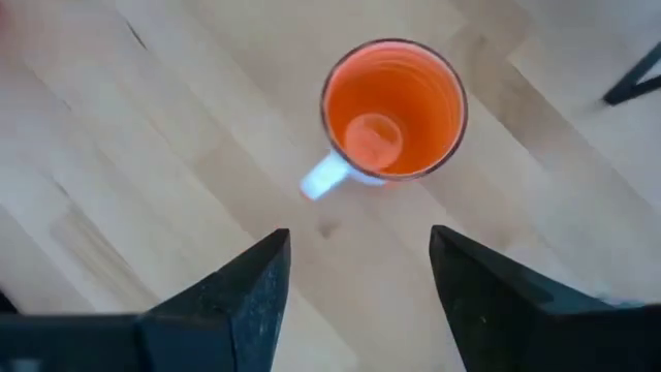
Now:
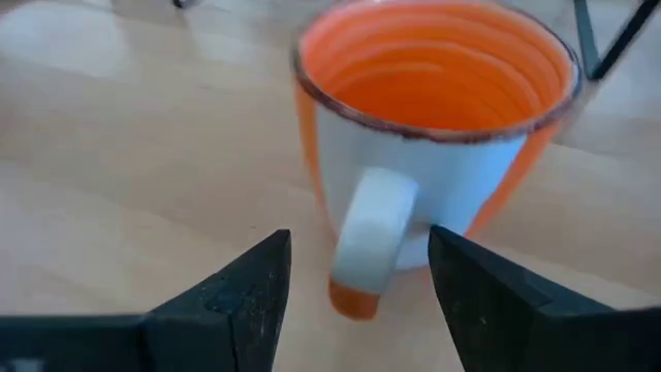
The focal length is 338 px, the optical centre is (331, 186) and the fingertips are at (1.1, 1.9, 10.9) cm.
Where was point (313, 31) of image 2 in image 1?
[357, 53]
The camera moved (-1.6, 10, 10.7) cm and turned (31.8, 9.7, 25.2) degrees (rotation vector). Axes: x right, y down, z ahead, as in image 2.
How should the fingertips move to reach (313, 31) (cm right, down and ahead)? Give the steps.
In image 1: (357, 53)
Lens distortion: small
With the camera's turn undone = (357, 53) rotated by (-31.8, -9.7, -25.2) degrees = (284, 256)
Disparity in y = 256 - 31 = 225 px
Pixels from centre = 256 - 186 = 70 px
Depth = (focal length * move down - pixels from centre * move ahead) / disparity = (338 * 10 - 70 * 10.7) / 225 = (3380 - 749) / 225 = 2631 / 225 = 11.7 cm
Right of the camera = (x - centre x) * depth / focal length = (313 - 331) * 11.7 / 338 = -0.6 cm
Down from the camera = (y - centre y) * depth / focal length = (31 - 186) * 11.7 / 338 = -5.4 cm
From the fingertips = (right, down, depth) - fingertips = (-0.6, -5.4, 11.7) - (1.1, 1.9, 10.9) = (-1.7, -7.3, 0.8) cm
Would closing now pinch that exact spot? no
